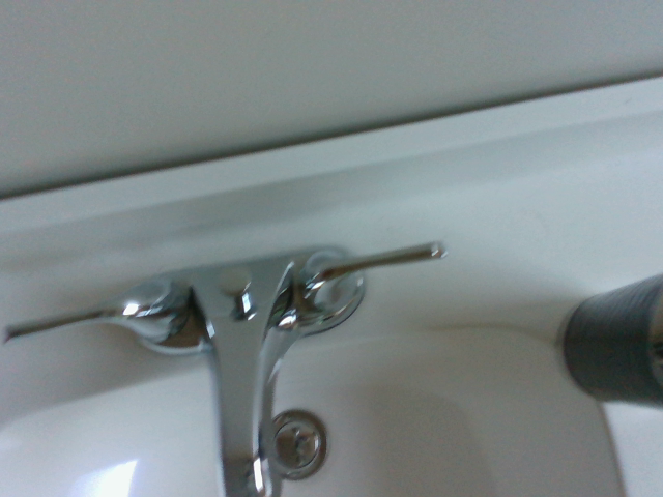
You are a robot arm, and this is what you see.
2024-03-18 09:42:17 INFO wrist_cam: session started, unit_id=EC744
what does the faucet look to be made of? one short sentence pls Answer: It looks like shiny chrome-plated metal.
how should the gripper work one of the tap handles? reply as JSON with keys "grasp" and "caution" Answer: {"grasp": "close gently on the lever near its free end and turn it about its base", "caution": "smooth surface may slip, and don't force it past its stop"}
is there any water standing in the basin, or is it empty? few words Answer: Empty, no standing water visible
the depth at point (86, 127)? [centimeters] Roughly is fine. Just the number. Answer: 33
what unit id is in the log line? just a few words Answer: EC744
